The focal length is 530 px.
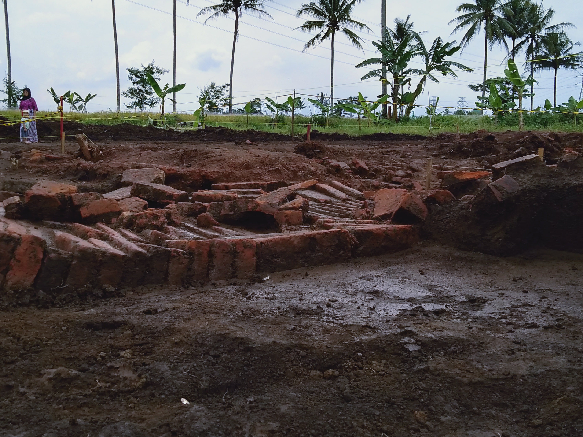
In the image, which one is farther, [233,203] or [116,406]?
[233,203]

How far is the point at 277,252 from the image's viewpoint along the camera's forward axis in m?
4.37

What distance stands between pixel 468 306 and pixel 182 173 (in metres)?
4.40

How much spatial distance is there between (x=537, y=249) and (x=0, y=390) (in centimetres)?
434

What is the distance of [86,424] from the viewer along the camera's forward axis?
214 cm

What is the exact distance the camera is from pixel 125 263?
385 cm

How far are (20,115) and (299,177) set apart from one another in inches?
575

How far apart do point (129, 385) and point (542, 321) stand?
2.43m

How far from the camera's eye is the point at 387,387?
2.51m

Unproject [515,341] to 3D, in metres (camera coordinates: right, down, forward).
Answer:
(1.23, 0.67, 3.01)

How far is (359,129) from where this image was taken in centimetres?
1960

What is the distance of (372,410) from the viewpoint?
2.32 metres

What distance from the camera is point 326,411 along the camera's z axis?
229 cm

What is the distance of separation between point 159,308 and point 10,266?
1.08m

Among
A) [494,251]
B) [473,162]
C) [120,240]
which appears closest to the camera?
[120,240]

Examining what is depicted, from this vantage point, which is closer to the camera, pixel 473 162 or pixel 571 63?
pixel 473 162

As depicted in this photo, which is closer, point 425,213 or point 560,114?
point 425,213

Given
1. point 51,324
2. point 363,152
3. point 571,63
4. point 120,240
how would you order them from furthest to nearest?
point 571,63
point 363,152
point 120,240
point 51,324

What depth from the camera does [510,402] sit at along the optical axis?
94.4 inches

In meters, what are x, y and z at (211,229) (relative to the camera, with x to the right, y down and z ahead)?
(-0.74, 0.10, 4.89)

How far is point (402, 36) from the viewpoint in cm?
3259

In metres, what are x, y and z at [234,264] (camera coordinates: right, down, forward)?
(-0.45, 0.36, 4.19)

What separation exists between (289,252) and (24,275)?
200cm
